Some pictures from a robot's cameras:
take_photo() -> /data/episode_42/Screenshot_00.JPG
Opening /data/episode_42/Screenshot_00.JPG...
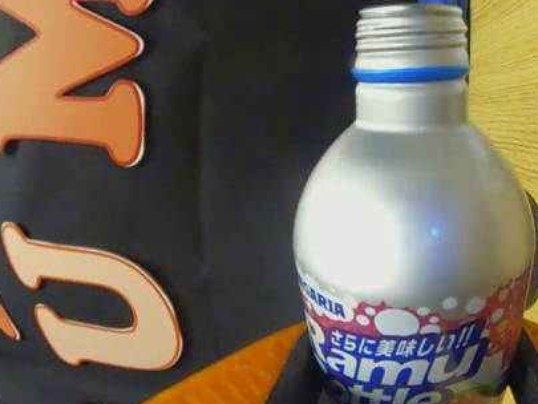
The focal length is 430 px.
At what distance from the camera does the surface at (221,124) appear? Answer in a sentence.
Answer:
The depth of the surface at (221,124) is 50.5 centimeters.
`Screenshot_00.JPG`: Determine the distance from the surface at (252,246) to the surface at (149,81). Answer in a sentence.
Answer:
The surface at (252,246) and the surface at (149,81) sit about 26.3 centimeters from each other.
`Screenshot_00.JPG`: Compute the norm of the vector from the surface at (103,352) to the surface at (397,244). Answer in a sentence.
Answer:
The surface at (103,352) and the surface at (397,244) sit about 69.6 centimeters from each other.
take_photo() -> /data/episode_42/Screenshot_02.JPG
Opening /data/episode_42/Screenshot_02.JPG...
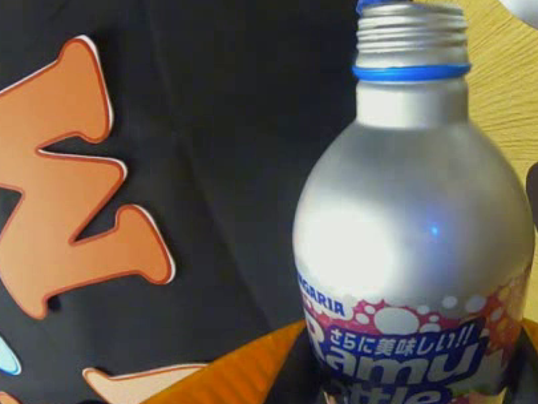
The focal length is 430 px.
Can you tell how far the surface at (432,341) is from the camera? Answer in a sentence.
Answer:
The z-distance from the camera to the surface at (432,341) is 8.7 centimeters.
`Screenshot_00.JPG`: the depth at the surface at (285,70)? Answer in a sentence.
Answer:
Looking through the camera, the surface at (285,70) is about 49.0 centimeters away.
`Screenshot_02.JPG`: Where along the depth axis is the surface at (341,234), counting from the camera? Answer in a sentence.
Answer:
The range from the camera to the surface at (341,234) is 9.0 centimeters.
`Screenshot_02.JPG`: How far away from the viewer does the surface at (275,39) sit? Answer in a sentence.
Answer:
The camera is separated from the surface at (275,39) by 49.7 centimeters.
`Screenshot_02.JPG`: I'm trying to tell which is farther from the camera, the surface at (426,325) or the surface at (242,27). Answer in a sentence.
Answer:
In terms of distance to the camera, between the surface at (426,325) and the surface at (242,27) the larger belongs to the surface at (242,27).
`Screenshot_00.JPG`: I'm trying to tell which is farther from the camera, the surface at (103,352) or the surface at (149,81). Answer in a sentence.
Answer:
Given the surface at (103,352) and the surface at (149,81), the farther one from the lens is the surface at (103,352).
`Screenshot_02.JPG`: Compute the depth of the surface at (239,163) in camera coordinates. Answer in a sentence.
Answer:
Seen from the camera, the surface at (239,163) lies at a depth of 50.5 centimeters.
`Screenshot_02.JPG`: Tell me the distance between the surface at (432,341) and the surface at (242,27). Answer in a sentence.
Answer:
The estimated distance from the surface at (242,27) to the surface at (432,341) is 50.4 centimeters.
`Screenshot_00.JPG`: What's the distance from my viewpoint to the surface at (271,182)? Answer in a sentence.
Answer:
The camera sees the surface at (271,182) at a depth of 52.0 centimeters.
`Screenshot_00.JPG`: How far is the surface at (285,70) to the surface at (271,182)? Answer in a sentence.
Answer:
From the surface at (285,70) to the surface at (271,182) it is 15.3 centimeters.
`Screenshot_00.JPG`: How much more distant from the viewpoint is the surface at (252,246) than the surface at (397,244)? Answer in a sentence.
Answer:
Relative to the surface at (397,244), the surface at (252,246) is further back by 45.6 centimeters.
